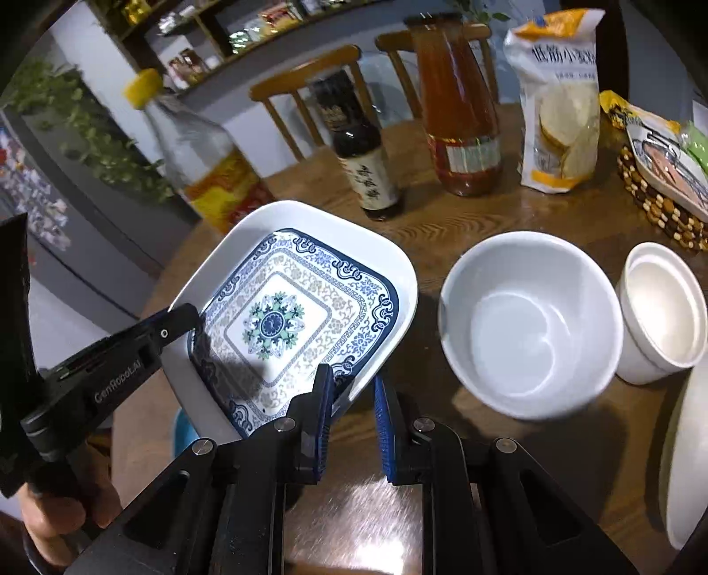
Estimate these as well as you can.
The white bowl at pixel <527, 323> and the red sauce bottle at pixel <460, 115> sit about 0.170m from each other.
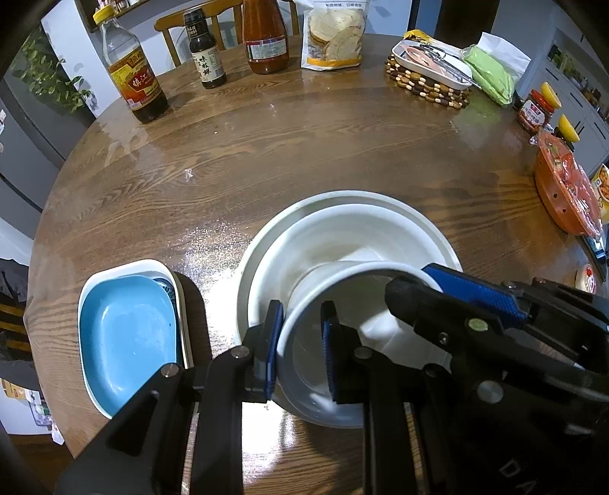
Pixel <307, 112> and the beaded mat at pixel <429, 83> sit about 0.211m from each other.
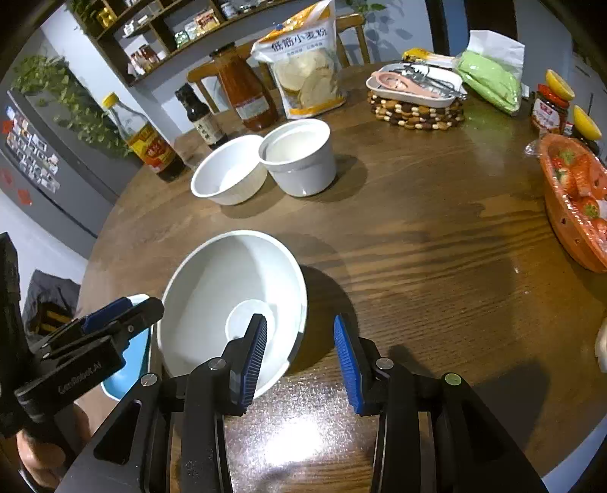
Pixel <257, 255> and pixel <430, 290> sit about 0.149m from each other.
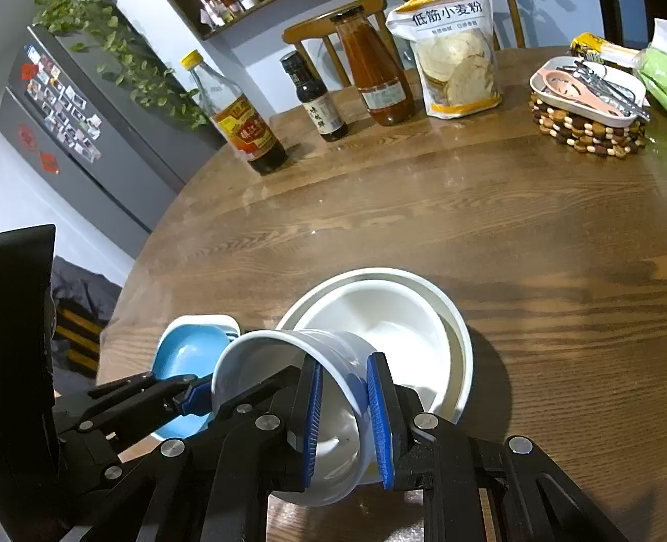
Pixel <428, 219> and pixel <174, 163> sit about 1.326m from each other.
